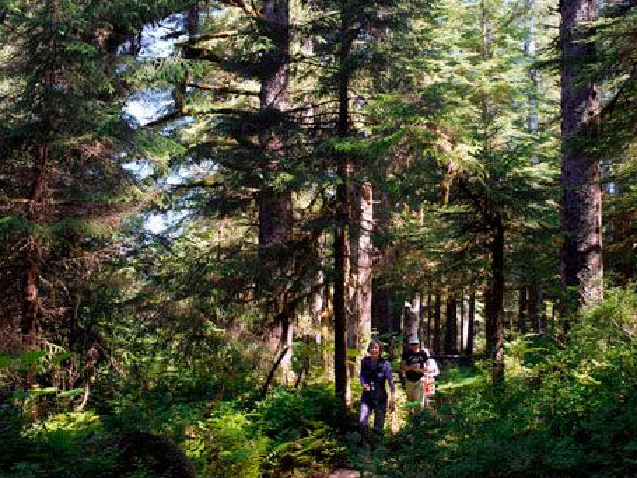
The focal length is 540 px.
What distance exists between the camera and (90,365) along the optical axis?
1097 cm

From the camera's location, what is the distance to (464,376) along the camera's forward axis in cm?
1851

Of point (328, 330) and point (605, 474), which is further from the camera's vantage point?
point (328, 330)

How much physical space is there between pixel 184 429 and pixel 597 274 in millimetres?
7764

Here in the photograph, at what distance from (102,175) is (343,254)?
4.87 m

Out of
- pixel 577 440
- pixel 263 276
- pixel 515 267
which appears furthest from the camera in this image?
pixel 515 267

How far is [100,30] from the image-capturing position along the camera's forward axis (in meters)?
10.5

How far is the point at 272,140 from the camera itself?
1242cm

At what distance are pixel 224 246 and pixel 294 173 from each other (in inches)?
114

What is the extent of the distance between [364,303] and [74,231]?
9255 mm

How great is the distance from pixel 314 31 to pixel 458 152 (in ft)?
14.2

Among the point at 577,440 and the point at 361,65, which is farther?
the point at 361,65

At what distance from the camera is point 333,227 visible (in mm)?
10641

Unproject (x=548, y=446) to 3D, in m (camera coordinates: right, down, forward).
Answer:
(2.44, 2.20, 5.65)

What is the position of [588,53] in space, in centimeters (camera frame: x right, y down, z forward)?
(432, -296, 835)

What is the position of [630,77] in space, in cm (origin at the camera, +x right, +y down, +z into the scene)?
(395, -204, 657)

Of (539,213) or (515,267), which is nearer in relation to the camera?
(539,213)

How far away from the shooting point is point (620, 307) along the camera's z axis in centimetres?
756

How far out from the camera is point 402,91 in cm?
1116

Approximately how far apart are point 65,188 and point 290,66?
597 centimetres

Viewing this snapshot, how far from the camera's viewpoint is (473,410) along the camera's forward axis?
27.6 feet

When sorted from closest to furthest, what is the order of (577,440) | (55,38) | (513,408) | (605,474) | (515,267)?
(605,474), (577,440), (513,408), (55,38), (515,267)

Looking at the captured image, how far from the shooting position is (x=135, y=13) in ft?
31.5
